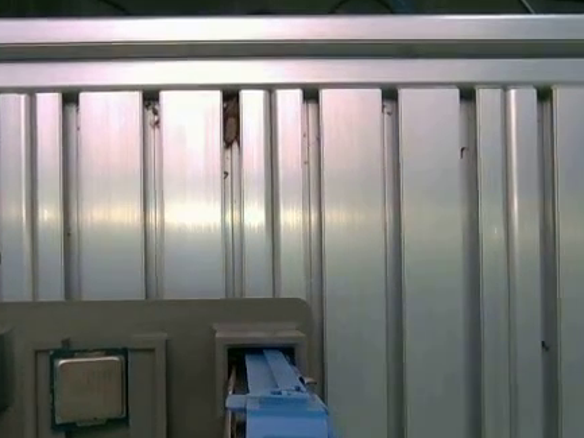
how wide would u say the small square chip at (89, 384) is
32 mm
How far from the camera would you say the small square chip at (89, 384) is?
249 mm
